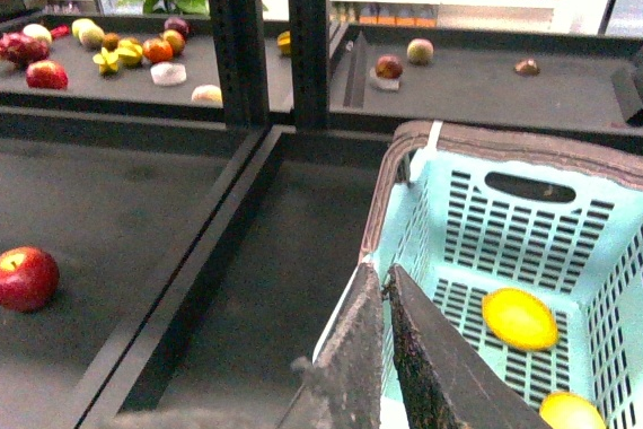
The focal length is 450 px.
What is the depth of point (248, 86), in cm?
89.6
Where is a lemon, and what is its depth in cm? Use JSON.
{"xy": [521, 320], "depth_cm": 52.9}
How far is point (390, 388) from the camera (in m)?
0.083
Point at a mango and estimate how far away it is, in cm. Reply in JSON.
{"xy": [574, 419], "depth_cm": 41.7}
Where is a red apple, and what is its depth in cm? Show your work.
Location: (23, 279)
Opposite edges: (21, 246), (21, 312)
Size in pixels = 312 - 246 = 66 px
Real size ~ 8.6 cm
Distance from the camera = focal length * real size / size in pixels = 450 * 8.6 / 66 = 58.6 cm
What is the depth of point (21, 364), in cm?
52.9
